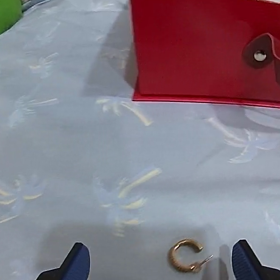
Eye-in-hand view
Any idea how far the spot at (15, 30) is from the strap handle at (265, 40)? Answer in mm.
370
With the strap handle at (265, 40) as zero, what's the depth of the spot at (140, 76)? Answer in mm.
47
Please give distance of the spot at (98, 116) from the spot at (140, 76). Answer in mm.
46
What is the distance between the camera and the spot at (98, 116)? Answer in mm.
208
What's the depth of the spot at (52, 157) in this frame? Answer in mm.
182
